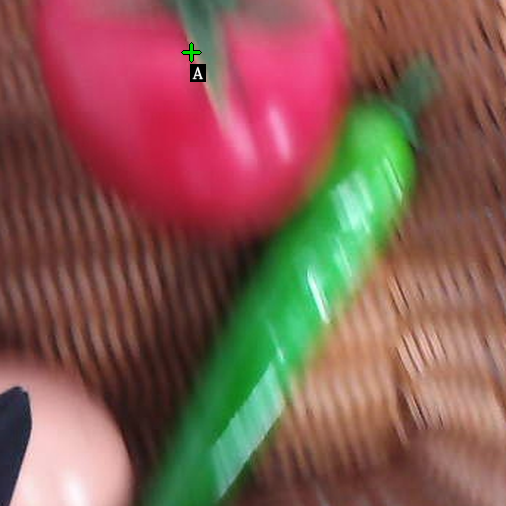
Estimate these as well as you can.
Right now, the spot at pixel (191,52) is 7.6 centimeters from the gripper tips.
